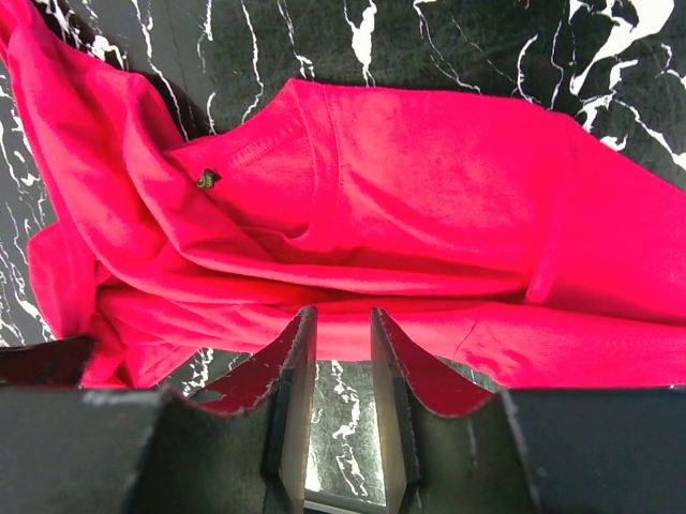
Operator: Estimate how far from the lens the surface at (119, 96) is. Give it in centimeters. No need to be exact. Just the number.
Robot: 28
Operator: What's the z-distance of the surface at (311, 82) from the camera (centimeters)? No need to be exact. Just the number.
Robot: 24
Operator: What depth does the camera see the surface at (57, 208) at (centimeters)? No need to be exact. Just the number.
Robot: 31
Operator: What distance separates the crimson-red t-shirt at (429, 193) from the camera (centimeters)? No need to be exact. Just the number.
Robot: 24
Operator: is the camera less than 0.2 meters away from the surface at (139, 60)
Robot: no
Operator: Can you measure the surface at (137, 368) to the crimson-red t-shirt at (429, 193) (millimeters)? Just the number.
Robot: 306
